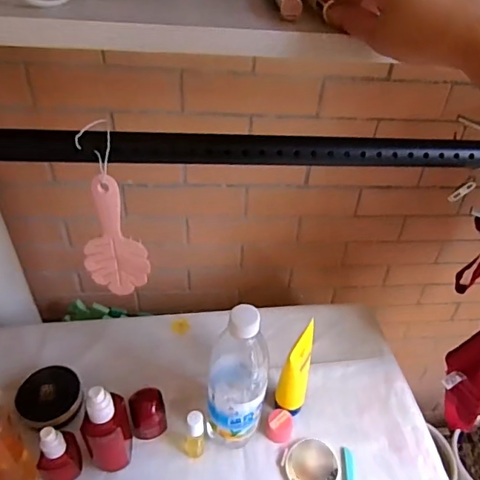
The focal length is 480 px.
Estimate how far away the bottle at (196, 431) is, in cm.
57.0
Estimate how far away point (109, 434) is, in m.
0.512
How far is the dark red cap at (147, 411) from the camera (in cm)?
60.2
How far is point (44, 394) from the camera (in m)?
0.587
